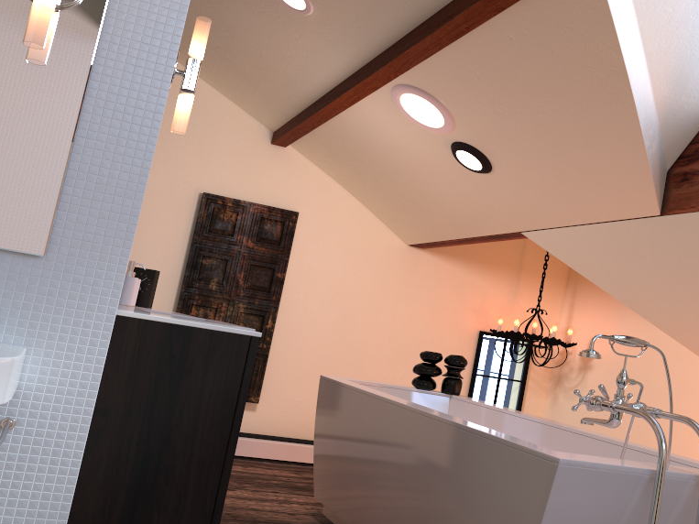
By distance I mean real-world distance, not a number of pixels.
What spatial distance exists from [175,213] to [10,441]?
3.63 metres

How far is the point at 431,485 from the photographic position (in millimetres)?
2736

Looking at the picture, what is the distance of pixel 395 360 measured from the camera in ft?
18.6

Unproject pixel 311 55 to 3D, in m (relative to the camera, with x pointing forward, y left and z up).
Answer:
(4.03, 0.19, 1.03)

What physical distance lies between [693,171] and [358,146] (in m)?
2.07

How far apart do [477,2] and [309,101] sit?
1.98 metres

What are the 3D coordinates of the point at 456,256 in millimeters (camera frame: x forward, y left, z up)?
(5851, -774, 43)

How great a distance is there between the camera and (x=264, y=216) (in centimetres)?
533

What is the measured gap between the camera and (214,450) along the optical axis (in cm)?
205

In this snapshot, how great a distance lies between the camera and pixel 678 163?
10.7 ft

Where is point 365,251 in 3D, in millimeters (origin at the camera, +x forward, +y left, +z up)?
(5619, -115, 73)

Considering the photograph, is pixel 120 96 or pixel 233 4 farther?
pixel 233 4

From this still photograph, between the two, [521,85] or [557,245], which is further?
[557,245]

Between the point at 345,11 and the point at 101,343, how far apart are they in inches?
86.3

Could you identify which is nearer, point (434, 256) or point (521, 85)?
point (521, 85)

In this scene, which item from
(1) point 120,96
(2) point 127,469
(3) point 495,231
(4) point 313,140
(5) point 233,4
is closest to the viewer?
(1) point 120,96

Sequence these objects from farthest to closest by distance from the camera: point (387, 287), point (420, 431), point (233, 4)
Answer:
1. point (387, 287)
2. point (233, 4)
3. point (420, 431)

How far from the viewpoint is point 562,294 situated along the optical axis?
613cm

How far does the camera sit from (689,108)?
3.08 metres

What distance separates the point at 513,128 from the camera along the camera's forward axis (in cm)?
347

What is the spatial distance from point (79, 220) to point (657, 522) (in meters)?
1.66

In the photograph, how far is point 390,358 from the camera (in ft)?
18.6

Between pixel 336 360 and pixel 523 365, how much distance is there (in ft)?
4.79
